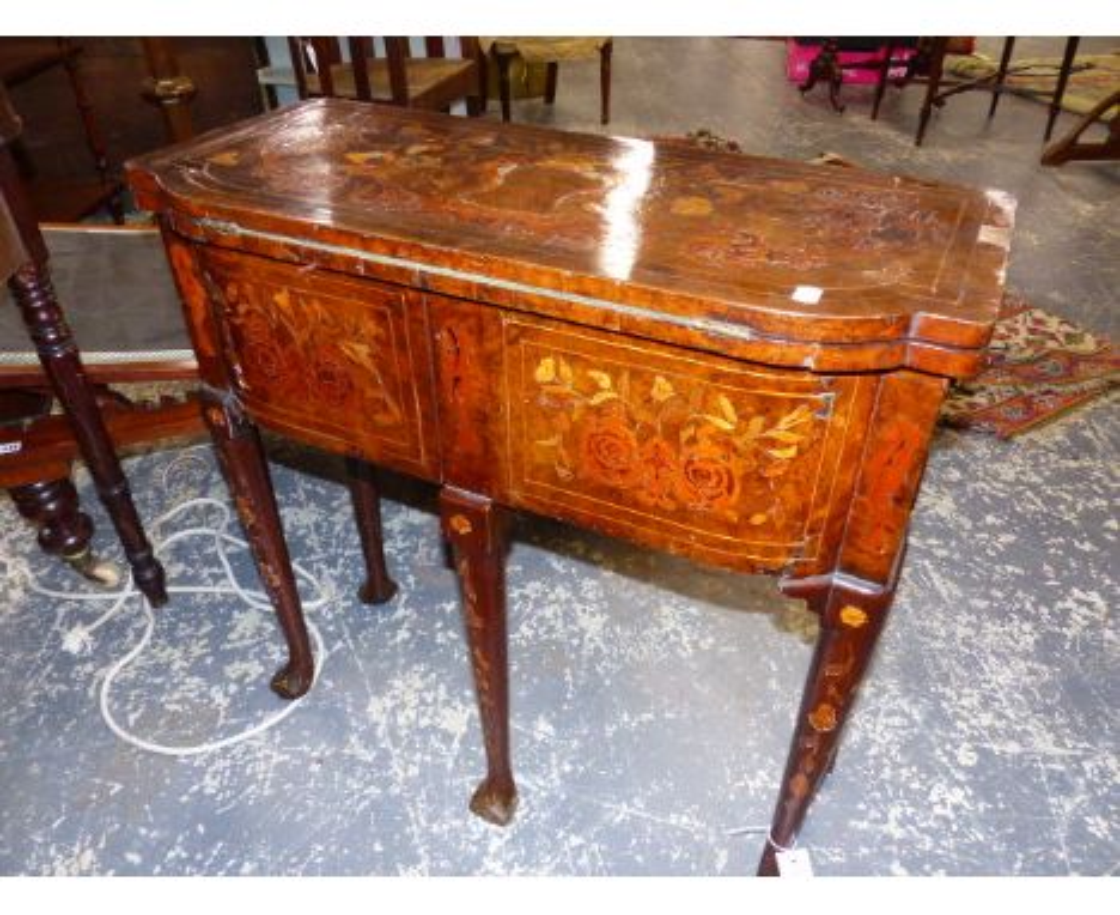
From the camera, how far is the table door panel @ (671,446)? Answer in a sentence.
Along the camera's viewing axis, the table door panel @ (671,446) is 4 ft out.
Out of the table door panel @ (671,446) and the wooden table top, which has the greater longest dimension? Answer in a sentence.
Between the wooden table top and the table door panel @ (671,446), the bigger item is the wooden table top.
How far away from the viewer does the dark wooden furniture leg @ (855,592) sit? Answer in a sentence.
The distance from the camera to the dark wooden furniture leg @ (855,592) is 4 ft.
I need to know which is nearer the camera, the wooden table top or the turned wooden leg @ (484,638). Answer in a sentence.
Of the wooden table top and the turned wooden leg @ (484,638), nearest the camera position is the wooden table top.
